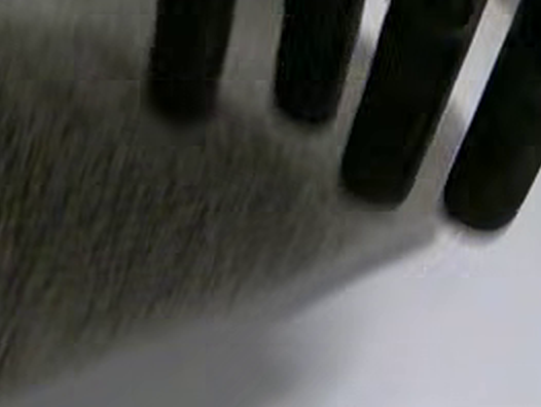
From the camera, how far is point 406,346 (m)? 0.245 meters
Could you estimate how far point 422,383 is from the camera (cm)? 23.7 centimeters
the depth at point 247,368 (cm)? 19.6 centimeters
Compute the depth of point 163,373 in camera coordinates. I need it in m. 0.178 meters
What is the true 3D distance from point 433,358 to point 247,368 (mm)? 77 millimeters
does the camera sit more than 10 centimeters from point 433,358 Yes
